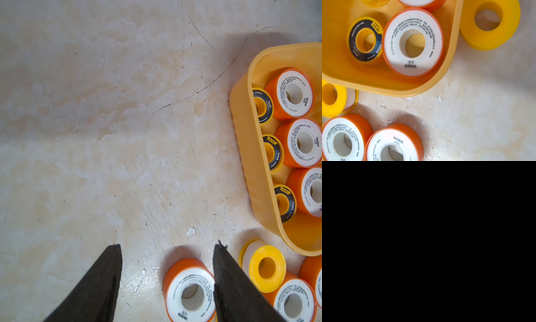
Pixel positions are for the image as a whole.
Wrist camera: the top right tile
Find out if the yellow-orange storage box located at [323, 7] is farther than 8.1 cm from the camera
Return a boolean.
True
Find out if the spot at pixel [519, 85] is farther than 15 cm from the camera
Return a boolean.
True
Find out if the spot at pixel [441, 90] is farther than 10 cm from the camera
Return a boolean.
True
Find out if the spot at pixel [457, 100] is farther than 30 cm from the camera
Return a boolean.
False
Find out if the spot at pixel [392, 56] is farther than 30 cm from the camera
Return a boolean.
False
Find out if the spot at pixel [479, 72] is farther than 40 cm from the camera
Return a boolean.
False
